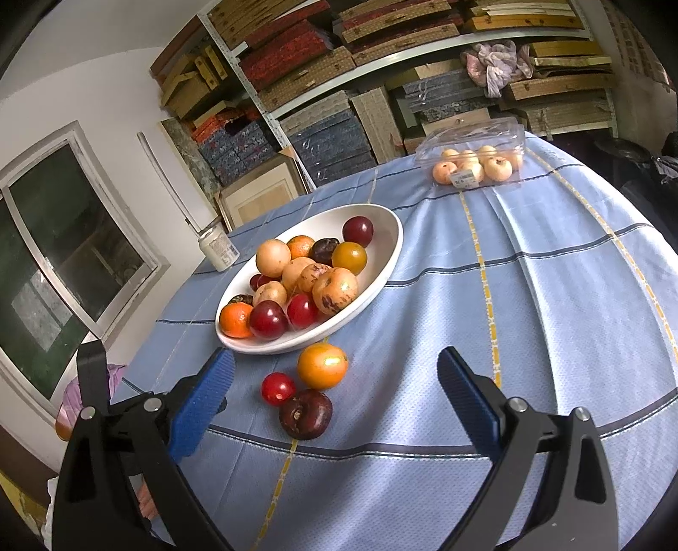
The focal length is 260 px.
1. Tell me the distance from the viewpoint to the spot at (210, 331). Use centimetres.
36.1 centimetres.
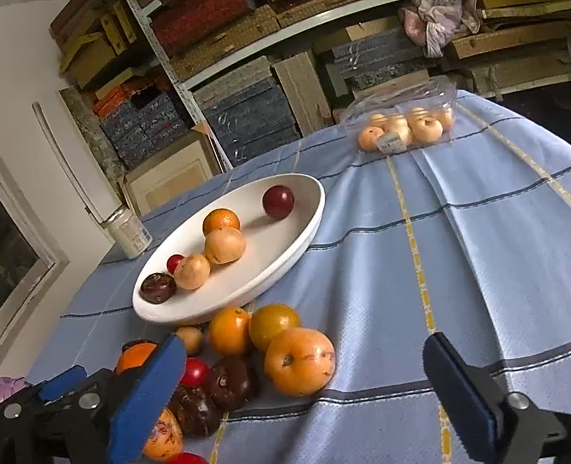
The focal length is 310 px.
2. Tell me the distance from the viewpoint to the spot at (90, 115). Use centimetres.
146.3 centimetres.
